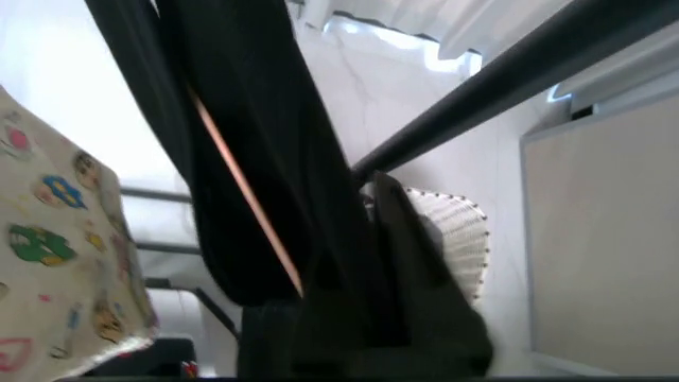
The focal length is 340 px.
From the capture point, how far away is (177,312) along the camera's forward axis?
703mm

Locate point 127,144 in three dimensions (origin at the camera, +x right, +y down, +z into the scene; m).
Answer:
(-0.590, -0.124, 0.954)

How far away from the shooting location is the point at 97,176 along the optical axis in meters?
0.404

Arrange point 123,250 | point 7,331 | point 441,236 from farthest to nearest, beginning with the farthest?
point 441,236
point 123,250
point 7,331

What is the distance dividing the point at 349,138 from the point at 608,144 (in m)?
0.794

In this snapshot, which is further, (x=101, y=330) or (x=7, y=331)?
(x=101, y=330)

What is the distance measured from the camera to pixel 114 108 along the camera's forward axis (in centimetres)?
95.5

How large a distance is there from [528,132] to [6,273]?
1.478 m

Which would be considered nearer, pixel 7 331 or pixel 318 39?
pixel 7 331

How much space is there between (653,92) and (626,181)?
0.289m

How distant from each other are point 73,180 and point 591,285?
4.184 feet

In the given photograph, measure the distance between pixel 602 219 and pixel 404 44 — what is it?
2.780 ft

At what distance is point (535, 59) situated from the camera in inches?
4.77

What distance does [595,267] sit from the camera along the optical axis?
1.008 meters

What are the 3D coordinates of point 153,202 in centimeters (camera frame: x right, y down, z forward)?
(-51.3, 3.7, 94.7)

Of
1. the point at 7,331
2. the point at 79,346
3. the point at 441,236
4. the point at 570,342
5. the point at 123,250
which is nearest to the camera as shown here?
the point at 7,331

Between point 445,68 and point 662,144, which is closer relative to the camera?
point 662,144

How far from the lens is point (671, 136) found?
2.884 ft

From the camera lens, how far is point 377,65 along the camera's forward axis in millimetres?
1184

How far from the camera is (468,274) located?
2.353 feet

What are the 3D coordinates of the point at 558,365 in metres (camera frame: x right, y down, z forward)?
(0.716, 0.571, 1.074)

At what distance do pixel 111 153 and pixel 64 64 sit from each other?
28.0 centimetres

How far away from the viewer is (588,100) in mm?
1240
